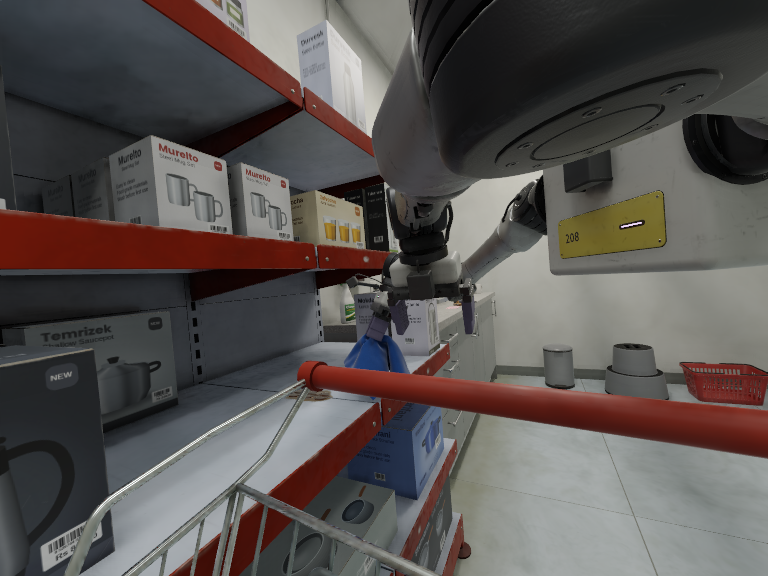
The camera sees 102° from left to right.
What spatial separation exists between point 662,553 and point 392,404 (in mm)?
1340

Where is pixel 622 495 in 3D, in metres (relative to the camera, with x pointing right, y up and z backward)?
(1.141, -0.992, -1.501)

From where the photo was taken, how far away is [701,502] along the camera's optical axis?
55.89 inches

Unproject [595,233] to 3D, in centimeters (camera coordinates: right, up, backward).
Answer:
(33.6, 8.7, -49.9)

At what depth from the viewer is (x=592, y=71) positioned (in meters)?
0.07

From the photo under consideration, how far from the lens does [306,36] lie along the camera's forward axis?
92.3 cm

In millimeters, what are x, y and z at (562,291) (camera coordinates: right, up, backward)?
(1772, -35, -3115)

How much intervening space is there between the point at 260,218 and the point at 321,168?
634 mm

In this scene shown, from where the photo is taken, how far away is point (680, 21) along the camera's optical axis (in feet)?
0.20

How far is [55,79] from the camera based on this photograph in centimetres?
62.4

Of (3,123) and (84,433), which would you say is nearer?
(84,433)

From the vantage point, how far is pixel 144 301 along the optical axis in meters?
0.85

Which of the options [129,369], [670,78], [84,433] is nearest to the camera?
[670,78]

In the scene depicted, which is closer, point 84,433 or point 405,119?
point 405,119

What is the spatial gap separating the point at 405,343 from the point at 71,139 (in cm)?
104.6

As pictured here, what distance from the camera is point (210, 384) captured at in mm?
959

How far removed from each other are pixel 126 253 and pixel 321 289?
1261 millimetres

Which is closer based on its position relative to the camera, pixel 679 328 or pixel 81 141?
pixel 81 141

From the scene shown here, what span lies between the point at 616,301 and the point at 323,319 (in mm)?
2792

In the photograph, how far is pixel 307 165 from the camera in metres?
1.17

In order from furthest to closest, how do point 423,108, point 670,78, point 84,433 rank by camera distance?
point 84,433 → point 423,108 → point 670,78

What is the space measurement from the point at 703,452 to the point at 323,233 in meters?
2.44

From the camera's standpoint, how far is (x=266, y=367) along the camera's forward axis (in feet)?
3.64
